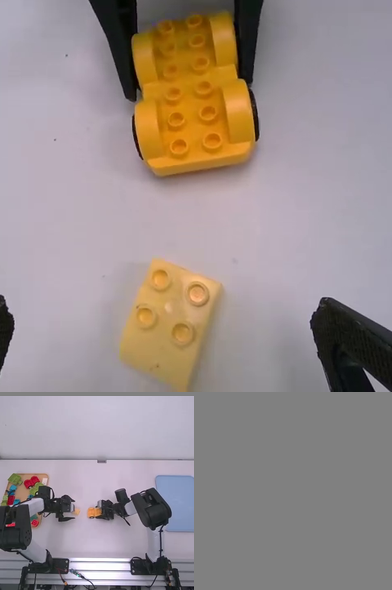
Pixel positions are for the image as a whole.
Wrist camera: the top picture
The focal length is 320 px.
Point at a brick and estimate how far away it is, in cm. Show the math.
Location: (170, 325)
Endpoints: (150, 374), (188, 271)
Apparent size = √((188 − 150)² + (374 − 271)²) = 110 px
Real size ≈ 4.4 cm
Depth = focal length × real size / apparent size = 320 × 4.4 / 110 = 12.8 cm
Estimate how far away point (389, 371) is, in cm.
6.4
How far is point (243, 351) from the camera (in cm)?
13.7
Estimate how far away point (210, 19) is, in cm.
17.2
